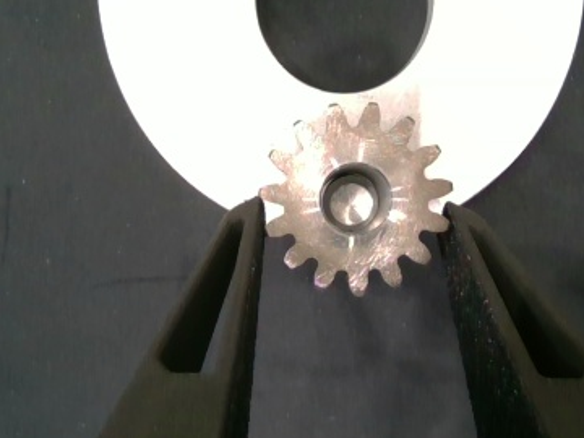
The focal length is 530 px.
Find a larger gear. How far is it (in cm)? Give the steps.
Pixel: (357, 192)
Opposite edges: (322, 132), (400, 280)
Apparent size = sqrt((400 - 322)^2 + (280 - 132)^2) = 167 px
True size ≈ 3.6 cm
Depth = focal length * true size / apparent size = 530 * 3.6 / 167 = 11.4 cm
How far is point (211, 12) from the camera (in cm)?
15.0
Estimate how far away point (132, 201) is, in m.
0.17
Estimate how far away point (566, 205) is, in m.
0.17
